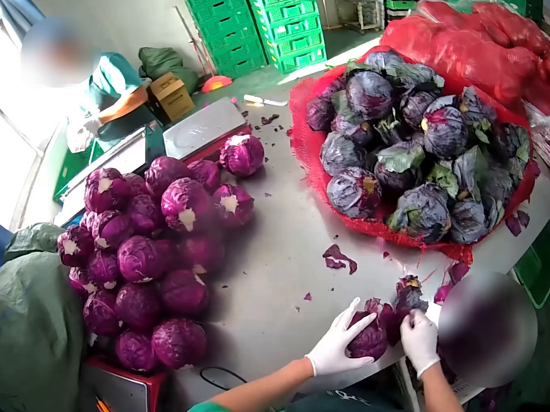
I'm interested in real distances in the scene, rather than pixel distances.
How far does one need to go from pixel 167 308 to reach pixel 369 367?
1.516 ft

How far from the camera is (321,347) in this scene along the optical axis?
383mm

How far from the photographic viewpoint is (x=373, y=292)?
51.4 cm

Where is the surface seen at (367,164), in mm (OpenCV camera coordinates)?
(257, -116, 651)

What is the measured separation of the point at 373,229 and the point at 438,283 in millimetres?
215

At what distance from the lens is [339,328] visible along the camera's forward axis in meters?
0.404

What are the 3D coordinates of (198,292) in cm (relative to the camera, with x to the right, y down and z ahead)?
(-17.3, 19.8, 52.2)

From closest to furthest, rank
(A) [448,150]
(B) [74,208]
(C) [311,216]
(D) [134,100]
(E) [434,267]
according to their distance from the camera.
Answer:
(A) [448,150] < (E) [434,267] < (C) [311,216] < (D) [134,100] < (B) [74,208]

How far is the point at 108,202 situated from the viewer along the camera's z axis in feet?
1.644

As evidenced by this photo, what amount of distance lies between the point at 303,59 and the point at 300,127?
1989 mm

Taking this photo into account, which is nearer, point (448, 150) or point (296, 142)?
point (448, 150)

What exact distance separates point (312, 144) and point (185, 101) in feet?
7.074

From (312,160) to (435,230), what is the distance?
38.2 cm

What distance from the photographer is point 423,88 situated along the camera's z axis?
50.7 centimetres

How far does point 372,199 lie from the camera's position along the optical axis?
21.50 inches

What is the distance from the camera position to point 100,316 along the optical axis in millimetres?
403

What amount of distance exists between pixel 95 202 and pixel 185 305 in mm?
327

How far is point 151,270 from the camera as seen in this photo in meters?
0.477

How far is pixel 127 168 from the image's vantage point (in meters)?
0.700

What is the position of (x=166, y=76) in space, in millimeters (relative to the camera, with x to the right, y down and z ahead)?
(-1137, -1401, 2209)

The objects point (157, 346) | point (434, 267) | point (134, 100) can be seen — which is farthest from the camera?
point (134, 100)

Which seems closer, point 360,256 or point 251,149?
point 360,256

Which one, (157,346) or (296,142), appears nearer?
(157,346)
